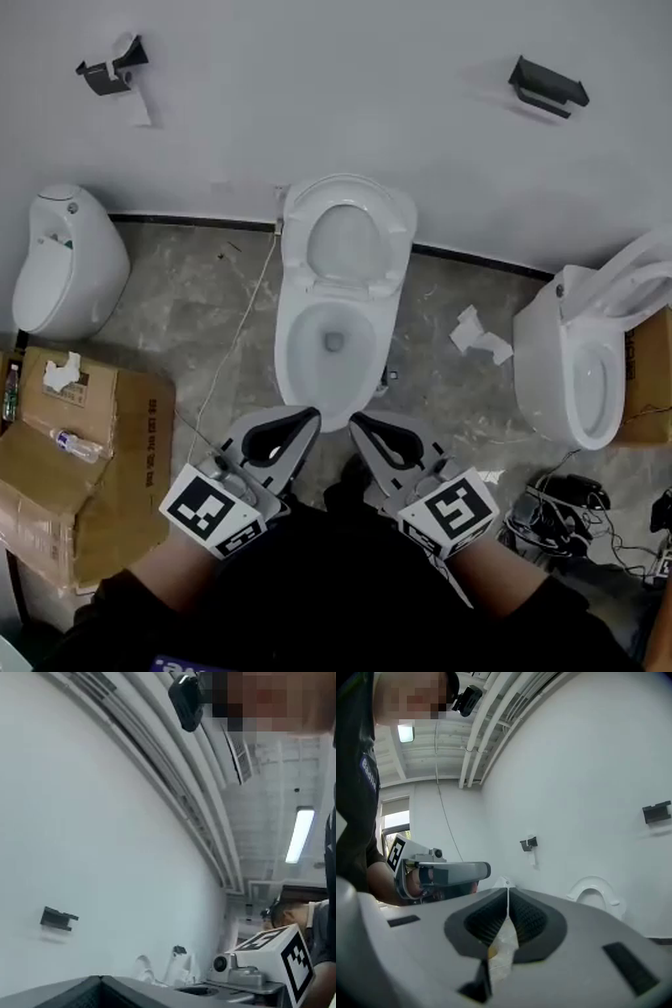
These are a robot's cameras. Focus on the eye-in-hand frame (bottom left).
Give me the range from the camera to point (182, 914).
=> 2.08 meters.
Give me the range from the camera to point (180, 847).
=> 2.15 meters.
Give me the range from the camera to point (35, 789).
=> 0.74 meters.
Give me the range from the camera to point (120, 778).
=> 1.38 meters.
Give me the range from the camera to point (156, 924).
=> 1.55 meters.
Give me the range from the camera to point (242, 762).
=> 1.66 meters.
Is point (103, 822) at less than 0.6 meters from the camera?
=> No.
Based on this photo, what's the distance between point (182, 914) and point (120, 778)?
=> 1.63 meters.
